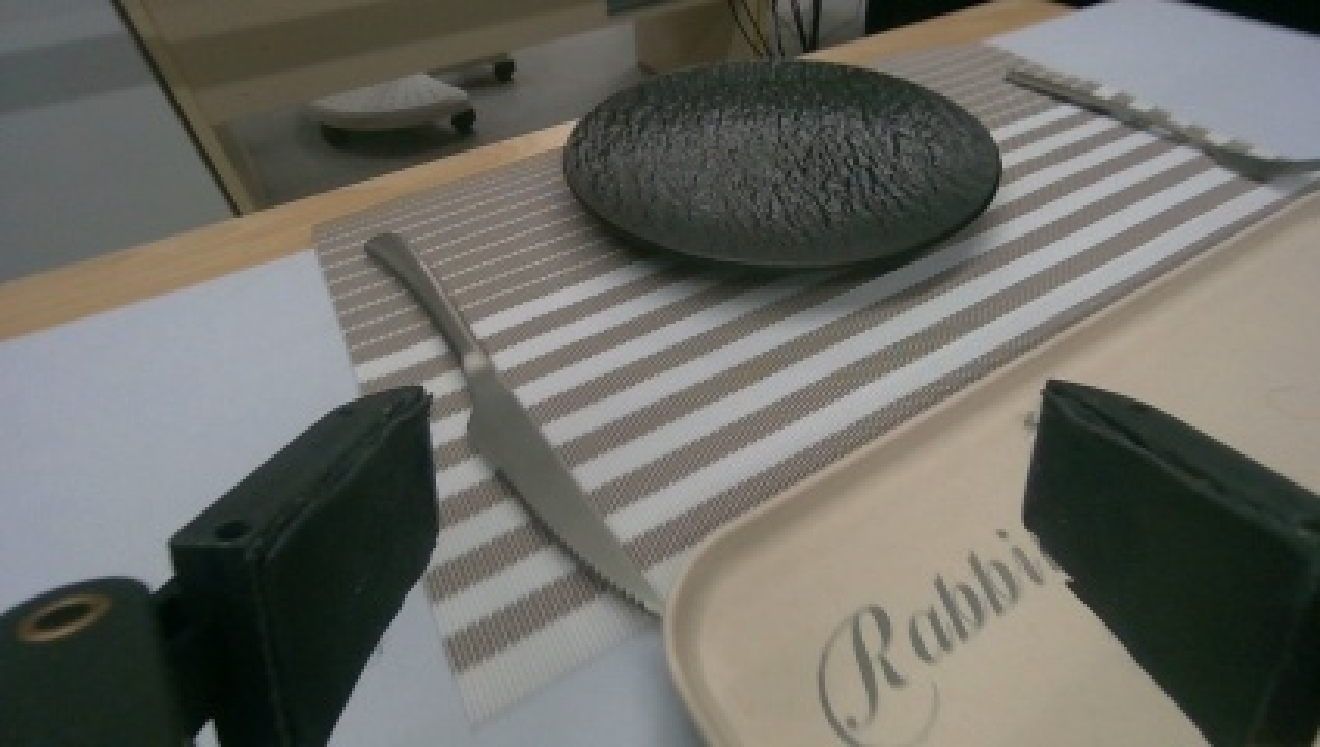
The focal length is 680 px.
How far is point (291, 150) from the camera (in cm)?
175.6
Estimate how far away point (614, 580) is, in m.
0.190
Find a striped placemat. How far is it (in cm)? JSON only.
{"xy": [702, 378], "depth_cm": 24.8}
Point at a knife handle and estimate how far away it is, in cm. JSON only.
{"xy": [387, 247], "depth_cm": 31.2}
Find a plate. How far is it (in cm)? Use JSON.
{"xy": [786, 163], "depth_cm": 34.2}
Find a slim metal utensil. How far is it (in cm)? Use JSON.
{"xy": [505, 437], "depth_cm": 23.0}
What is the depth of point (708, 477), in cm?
21.7
